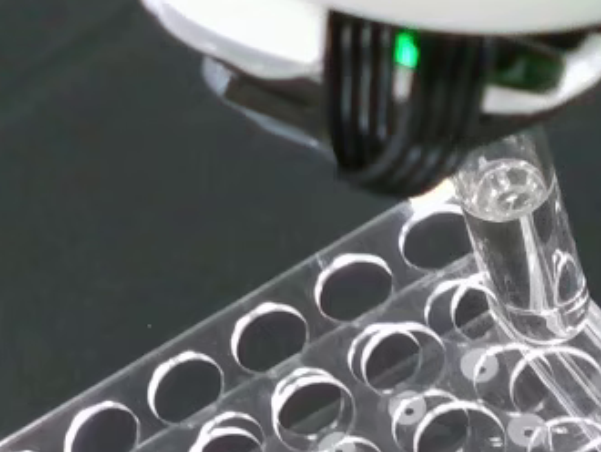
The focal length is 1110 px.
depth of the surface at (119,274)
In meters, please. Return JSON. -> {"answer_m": 0.391}
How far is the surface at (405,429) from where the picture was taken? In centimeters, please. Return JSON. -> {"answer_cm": 27.6}
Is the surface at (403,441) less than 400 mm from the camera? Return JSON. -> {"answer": true}
